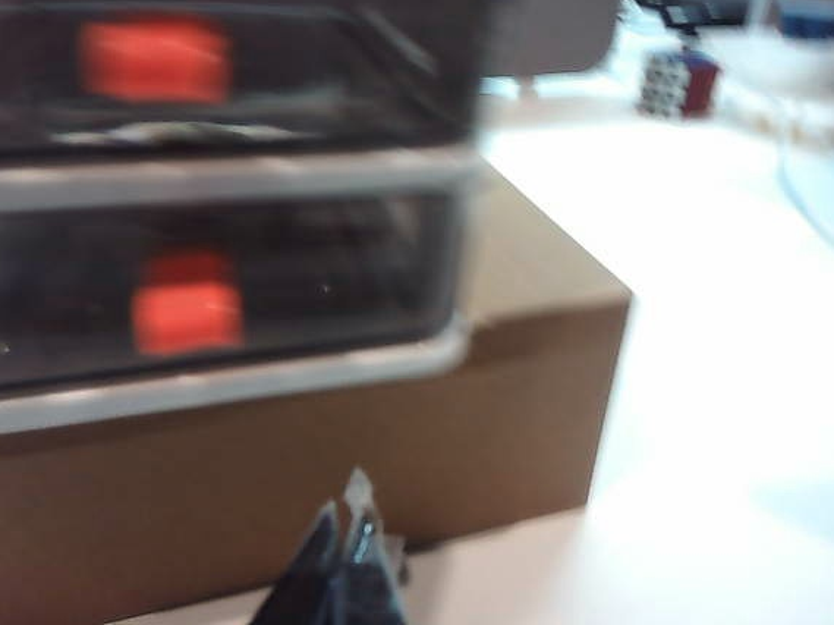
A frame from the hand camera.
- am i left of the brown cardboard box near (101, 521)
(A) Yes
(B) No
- B
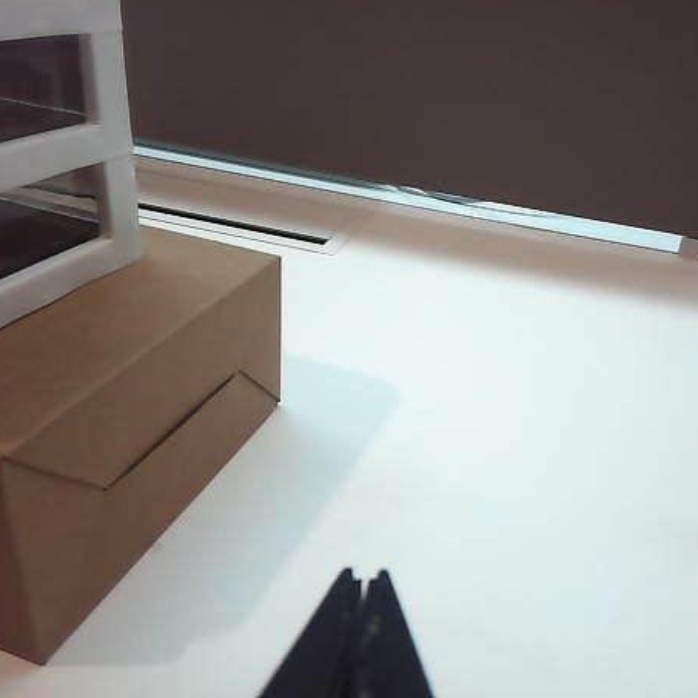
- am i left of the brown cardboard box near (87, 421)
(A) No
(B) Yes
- A
